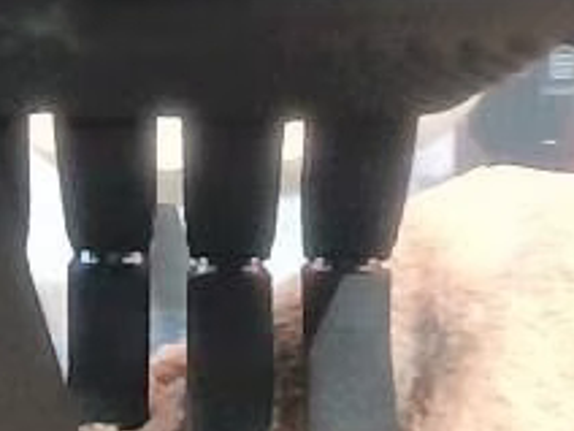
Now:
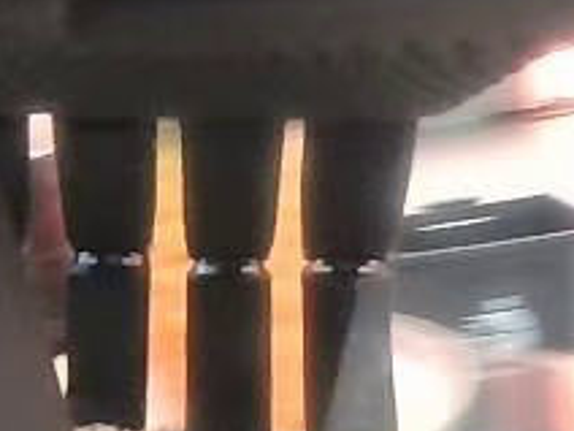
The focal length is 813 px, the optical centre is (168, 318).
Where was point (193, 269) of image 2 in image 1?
on the gripper
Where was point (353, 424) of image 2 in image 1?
moved
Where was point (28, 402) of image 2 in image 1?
on the gripper
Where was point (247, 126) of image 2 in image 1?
on the gripper
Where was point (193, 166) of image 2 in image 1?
on the gripper
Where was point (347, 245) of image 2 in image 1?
on the gripper
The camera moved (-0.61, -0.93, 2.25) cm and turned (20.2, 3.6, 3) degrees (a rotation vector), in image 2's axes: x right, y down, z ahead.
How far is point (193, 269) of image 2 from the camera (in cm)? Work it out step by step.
In image 1: it moves with the camera, so can't triangulate
Estimated depth ≈ 12.9 cm
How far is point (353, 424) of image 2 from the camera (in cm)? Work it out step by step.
In image 1: it moved, so can't triangulate
Estimated depth ≈ 11.5 cm
